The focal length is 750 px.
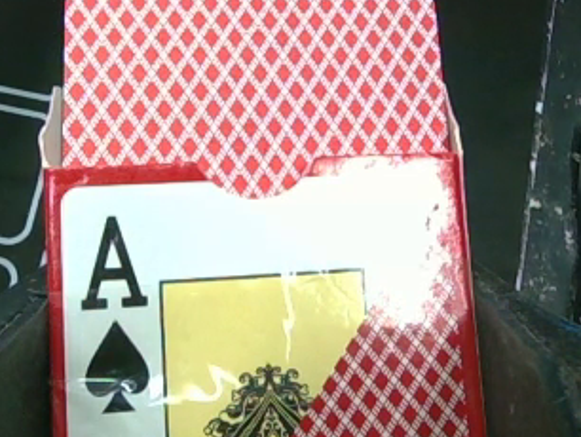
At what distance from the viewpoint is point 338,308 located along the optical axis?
0.366 feet

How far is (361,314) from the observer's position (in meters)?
0.113

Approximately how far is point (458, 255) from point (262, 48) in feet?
0.150

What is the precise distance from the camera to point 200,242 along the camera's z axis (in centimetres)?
11.1

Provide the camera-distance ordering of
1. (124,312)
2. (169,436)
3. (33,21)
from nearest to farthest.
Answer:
(169,436), (124,312), (33,21)

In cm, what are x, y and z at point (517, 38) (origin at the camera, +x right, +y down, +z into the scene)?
(13.2, -10.5, 42.9)

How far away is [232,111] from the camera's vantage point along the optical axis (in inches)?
4.64

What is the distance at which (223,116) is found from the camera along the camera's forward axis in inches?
4.61

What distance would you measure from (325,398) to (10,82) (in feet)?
1.187

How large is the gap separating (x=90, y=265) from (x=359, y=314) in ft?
0.132

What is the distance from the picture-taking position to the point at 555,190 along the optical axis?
16.47 inches

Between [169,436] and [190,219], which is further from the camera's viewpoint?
[190,219]

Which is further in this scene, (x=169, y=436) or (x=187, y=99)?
(x=187, y=99)

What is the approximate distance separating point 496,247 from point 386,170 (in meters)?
0.303

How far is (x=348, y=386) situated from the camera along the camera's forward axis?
82mm

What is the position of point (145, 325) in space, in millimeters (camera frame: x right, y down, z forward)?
(-21, 15, 108)

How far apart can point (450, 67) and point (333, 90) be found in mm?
319

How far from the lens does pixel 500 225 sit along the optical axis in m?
0.406

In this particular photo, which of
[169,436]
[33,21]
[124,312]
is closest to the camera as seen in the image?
[169,436]

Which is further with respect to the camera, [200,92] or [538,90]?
[538,90]

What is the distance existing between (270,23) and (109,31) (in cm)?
2.6

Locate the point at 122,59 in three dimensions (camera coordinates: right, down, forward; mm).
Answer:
(-27, -25, 117)

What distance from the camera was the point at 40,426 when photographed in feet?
0.130
